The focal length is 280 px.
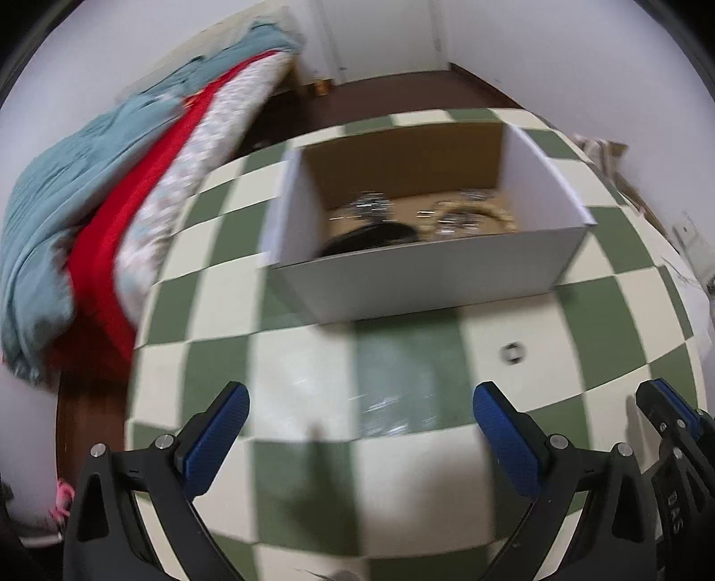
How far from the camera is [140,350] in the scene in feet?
0.699

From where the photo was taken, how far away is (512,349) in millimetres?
149

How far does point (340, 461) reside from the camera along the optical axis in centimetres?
14.0

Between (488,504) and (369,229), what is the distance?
0.194m

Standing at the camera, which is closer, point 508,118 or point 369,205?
point 369,205

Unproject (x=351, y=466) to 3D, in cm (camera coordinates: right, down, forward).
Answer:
(-0.5, 9.4, 13.7)

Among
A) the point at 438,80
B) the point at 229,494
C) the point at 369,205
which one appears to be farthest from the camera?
the point at 438,80

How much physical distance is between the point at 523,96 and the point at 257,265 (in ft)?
4.790

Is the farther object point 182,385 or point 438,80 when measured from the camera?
point 438,80

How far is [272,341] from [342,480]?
0.105m

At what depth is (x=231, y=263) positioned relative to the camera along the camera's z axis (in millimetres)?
234

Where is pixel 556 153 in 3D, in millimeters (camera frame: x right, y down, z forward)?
(233, -178, 227)

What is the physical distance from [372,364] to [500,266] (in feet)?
0.309

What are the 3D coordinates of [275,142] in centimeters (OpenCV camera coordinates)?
(-45.6, -86.9, 124.8)

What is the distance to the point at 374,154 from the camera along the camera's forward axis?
0.190 metres

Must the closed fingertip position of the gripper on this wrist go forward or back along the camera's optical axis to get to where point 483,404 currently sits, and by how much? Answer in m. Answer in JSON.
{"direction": "back", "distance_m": 0.035}

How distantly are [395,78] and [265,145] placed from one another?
3.790 feet

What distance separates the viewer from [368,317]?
0.178 meters

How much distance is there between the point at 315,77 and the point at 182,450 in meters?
2.270

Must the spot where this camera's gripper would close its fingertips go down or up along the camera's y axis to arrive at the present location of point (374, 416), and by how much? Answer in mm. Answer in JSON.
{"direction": "down", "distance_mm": 31}

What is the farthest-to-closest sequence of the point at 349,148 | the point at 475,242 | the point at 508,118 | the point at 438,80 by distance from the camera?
the point at 438,80
the point at 508,118
the point at 349,148
the point at 475,242

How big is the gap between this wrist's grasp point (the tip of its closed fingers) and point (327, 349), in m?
0.050

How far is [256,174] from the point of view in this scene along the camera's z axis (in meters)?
0.306

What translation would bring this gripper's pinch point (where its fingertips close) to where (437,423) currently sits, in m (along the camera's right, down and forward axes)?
(0.044, 0.033, 0.009)

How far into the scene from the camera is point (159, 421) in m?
0.172

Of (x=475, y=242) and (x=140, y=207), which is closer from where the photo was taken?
(x=475, y=242)

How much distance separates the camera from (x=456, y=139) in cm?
17.5
